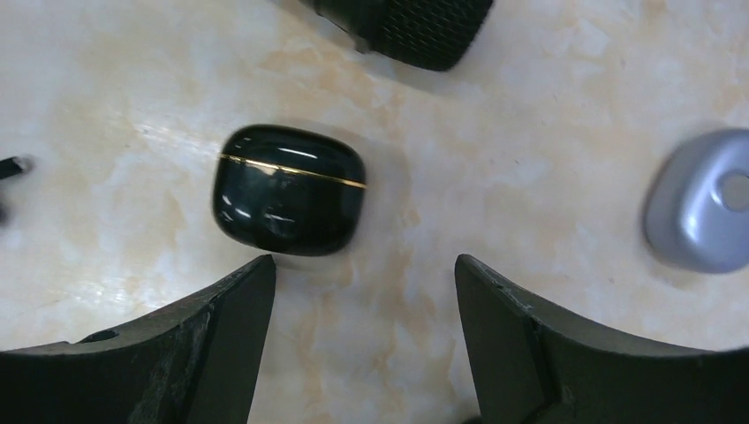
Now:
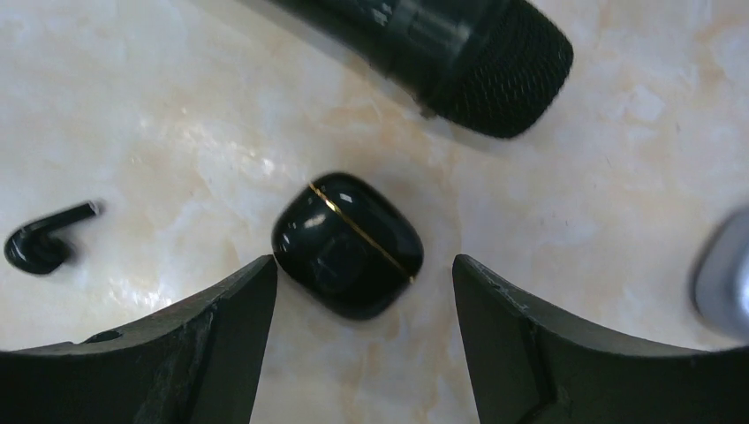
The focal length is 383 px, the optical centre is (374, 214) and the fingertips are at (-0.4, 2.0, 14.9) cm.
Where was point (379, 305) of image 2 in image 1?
[330, 248]
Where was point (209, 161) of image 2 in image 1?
[143, 110]
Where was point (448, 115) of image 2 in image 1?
[383, 49]
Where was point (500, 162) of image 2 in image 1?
[446, 103]
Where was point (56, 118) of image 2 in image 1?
out of view
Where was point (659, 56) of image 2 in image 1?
out of view
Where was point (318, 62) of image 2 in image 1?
[252, 4]
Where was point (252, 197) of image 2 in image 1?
[191, 147]
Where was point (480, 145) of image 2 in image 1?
[424, 85]
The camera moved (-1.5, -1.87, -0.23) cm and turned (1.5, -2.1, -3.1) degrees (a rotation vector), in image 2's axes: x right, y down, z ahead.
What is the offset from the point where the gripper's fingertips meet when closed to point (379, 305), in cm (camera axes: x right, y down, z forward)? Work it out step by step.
In image 1: (330, 248)
Lens distortion: small
With the camera's turn undone = (330, 248) rotated by (-1.5, 2.1, 3.1) degrees = (342, 256)
Disparity in y = 256 − 305 = -49 px
Pixels from centre = 256 − 214 = 42 px
Depth = (focal length × move down − pixels from centre × move ahead) / disparity = (383 × (-1.87) − 42 × (-0.23)) / (-49) = (-716.21 − (-9.66)) / (-49) = -706.55 / (-49) = 14.4 cm
Right of the camera = (x − centre x) × depth / focal length = (379 − 374) × 14.4 / 383 = 0.2 cm
Down from the camera = (y − centre y) × depth / focal length = (305 − 214) × 14.4 / 383 = 3.4 cm
Offset = (right, down, depth) − fingertips = (0.2, 3.4, 14.4) − (-0.4, 2.0, 14.9) = (0.6, 1.4, -0.5) cm
Would closing now pinch that exact spot? yes
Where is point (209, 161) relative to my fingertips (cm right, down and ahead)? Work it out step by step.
In image 1: (143, 110)
Lens distortion: small
With the camera's turn undone = (143, 110) rotated by (-1.5, 2.1, 3.1) degrees = (169, 111)
Disparity in y = 111 − 161 = -50 px
Pixels from centre = 111 − 214 = -103 px
Depth = (focal length × move down − pixels from centre × move ahead) / disparity = (383 × (-1.87) − (-103) × (-0.23)) / (-50) = (-716.21 − 23.69) / (-50) = -739.9 / (-50) = 14.8 cm
Right of the camera = (x − centre x) × depth / focal length = (209 − 374) × 14.8 / 383 = -6.4 cm
Down from the camera = (y − centre y) × depth / focal length = (161 − 214) × 14.8 / 383 = -2.0 cm
Offset = (right, down, depth) − fingertips = (-6.4, -2.0, 14.8) − (-0.4, 2.0, 14.9) = (-6.0, -4.0, -0.1) cm
Would closing now pinch that exact spot? no
